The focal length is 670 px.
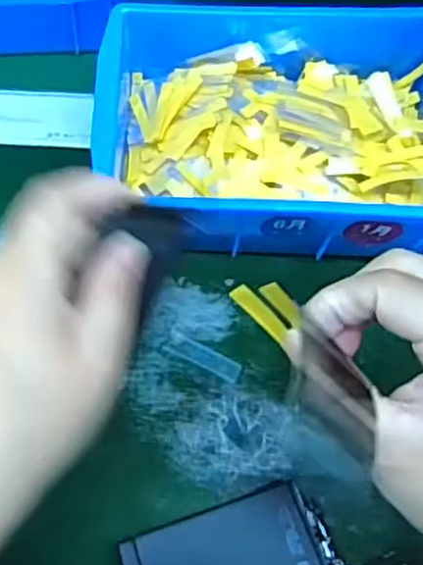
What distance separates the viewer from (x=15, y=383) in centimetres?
21.7

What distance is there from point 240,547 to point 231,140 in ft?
0.703

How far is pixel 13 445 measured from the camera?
0.220 metres

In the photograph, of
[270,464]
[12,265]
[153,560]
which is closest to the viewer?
[12,265]

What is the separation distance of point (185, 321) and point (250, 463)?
83 mm

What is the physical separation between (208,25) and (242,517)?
0.925 ft

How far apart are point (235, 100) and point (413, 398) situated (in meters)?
0.227

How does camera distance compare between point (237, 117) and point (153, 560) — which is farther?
point (237, 117)

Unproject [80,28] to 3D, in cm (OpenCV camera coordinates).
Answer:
(-8.4, -16.3, 42.3)

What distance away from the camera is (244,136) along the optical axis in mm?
385

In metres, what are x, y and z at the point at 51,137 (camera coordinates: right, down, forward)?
(-0.100, -0.091, 0.413)

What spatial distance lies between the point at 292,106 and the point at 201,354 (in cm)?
15.4

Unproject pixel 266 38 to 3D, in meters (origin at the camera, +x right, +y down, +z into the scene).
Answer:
(0.032, -0.146, 0.407)

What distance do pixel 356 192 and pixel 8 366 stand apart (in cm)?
23.3

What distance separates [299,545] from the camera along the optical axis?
1.024 ft

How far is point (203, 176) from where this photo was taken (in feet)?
1.233

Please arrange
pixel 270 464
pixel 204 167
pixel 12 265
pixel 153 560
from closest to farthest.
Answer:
pixel 12 265 < pixel 153 560 < pixel 270 464 < pixel 204 167

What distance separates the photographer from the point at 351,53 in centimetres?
41.7

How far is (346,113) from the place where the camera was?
39.6cm

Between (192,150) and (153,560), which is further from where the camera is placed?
(192,150)

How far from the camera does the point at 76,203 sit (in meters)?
0.240

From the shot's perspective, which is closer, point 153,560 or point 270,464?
point 153,560

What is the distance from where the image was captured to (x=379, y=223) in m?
0.357
